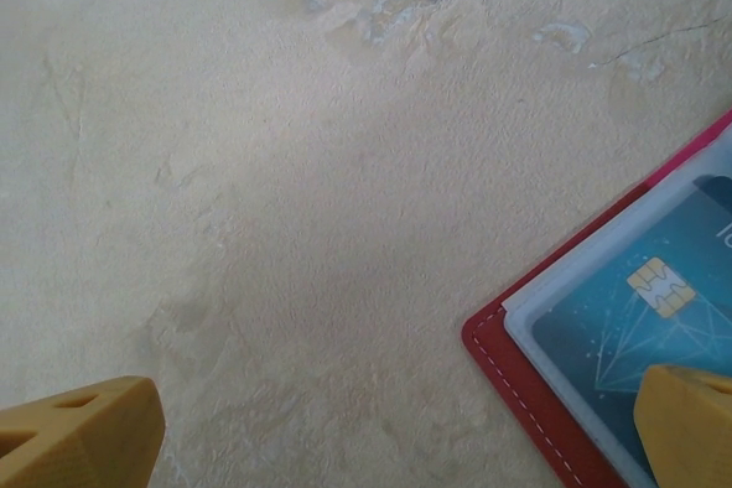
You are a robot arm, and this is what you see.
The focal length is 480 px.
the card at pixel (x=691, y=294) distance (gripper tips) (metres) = 0.064
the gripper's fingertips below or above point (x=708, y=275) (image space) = below
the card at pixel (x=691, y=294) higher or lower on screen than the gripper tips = higher
